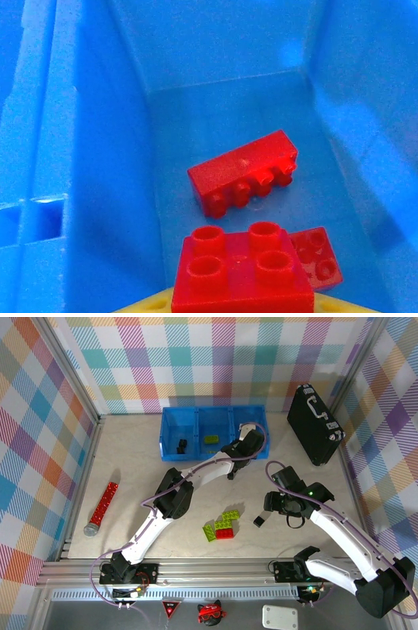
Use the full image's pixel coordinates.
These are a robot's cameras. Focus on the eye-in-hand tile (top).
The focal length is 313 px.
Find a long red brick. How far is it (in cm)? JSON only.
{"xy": [243, 184], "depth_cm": 19.5}
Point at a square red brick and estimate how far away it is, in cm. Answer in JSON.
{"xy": [243, 305], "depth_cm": 6.6}
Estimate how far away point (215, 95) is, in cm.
25.4
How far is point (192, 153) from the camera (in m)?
0.229
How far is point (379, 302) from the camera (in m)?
0.180
